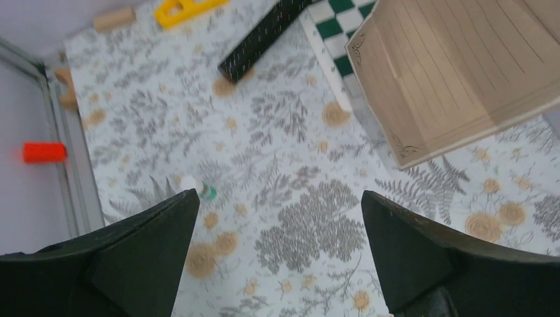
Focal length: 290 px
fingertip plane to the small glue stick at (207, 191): 120 mm
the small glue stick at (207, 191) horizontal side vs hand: left
